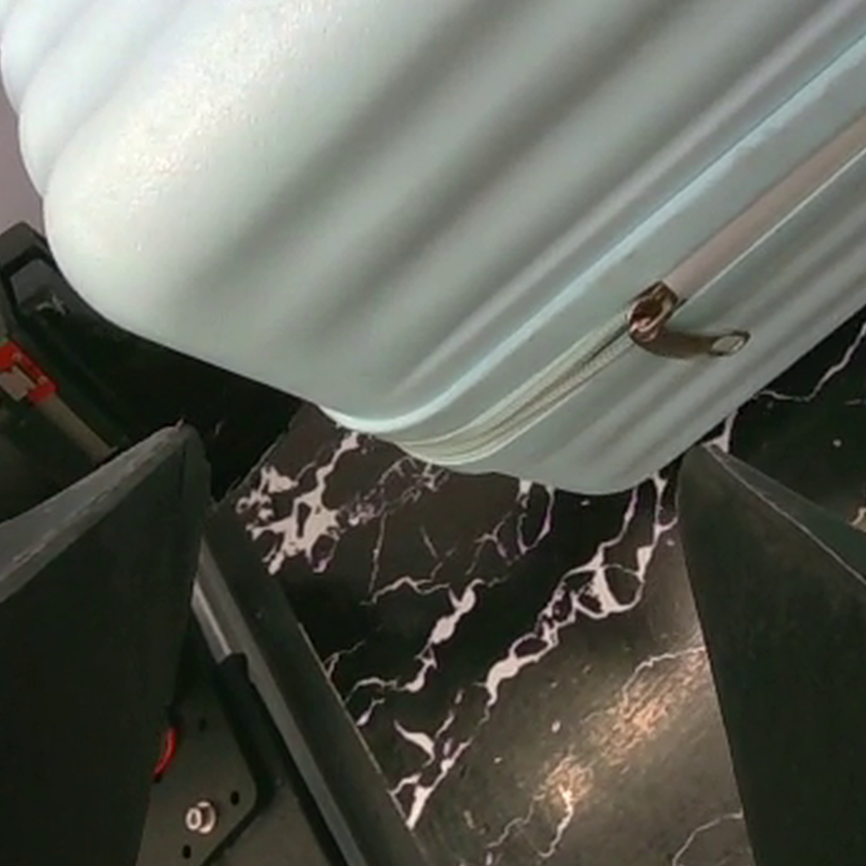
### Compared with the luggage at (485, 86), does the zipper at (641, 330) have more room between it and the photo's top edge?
Yes.

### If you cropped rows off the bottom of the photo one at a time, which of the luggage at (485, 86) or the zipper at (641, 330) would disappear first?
The zipper.

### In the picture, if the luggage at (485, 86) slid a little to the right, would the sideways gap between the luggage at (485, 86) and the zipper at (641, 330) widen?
No.

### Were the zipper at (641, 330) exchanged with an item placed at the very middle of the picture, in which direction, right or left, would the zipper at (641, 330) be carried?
Left.

